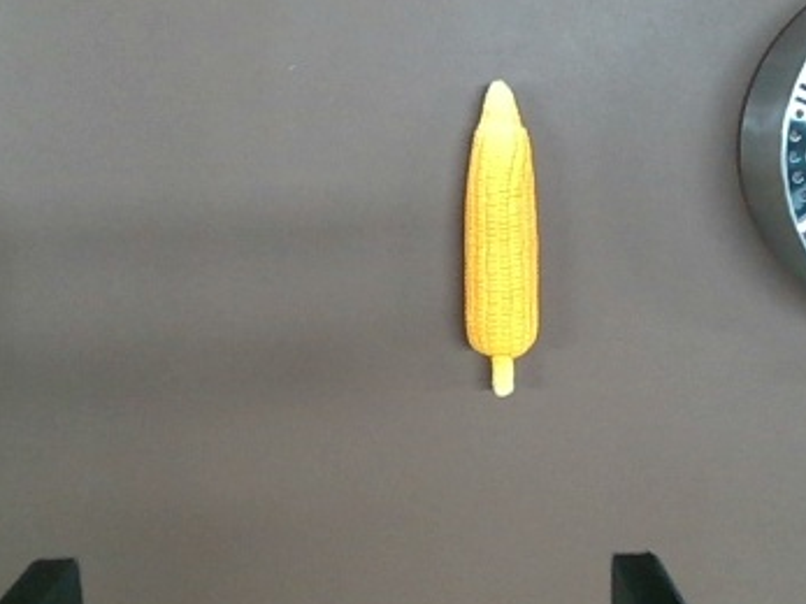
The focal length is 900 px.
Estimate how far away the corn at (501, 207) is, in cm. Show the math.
Real size: about 21.3 cm
Endpoints: (501, 82), (501, 396)
Size in pixels = 396 - 82 = 314 px
Depth = focal length * real size / size in pixels = 900 * 21.3 / 314 = 61.1 cm
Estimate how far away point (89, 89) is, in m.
0.615
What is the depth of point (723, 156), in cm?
60.7
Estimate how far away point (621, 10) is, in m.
0.593
